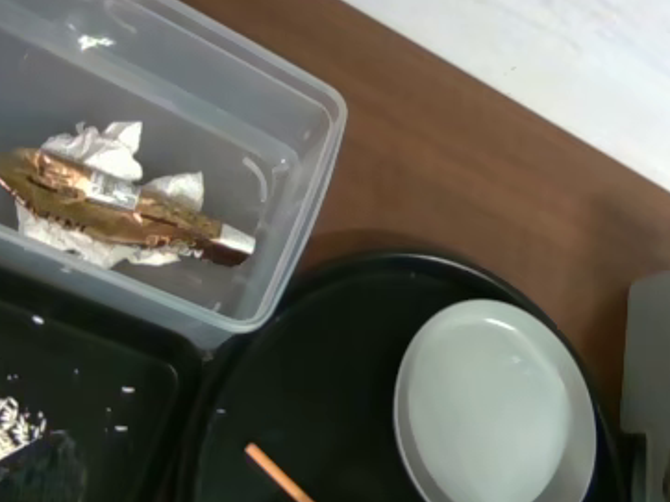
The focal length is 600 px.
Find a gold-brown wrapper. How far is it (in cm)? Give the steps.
Pixel: (69, 193)
Endpoints: (98, 237), (119, 180)
Apparent span = √((119 − 98)² + (237 − 180)²) = 61 px
True span ≈ 3.8 cm
Depth = focal length × true span ÷ apparent span = 600 × 3.8 ÷ 61 = 37.4 cm
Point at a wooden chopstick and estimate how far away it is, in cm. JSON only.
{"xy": [254, 451], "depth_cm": 40.6}
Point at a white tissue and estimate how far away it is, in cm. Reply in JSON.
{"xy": [102, 149], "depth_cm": 38.2}
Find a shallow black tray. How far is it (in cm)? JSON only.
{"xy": [298, 386], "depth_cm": 43.6}
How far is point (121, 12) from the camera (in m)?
0.402
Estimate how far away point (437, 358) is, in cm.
48.9
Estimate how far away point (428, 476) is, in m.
0.449
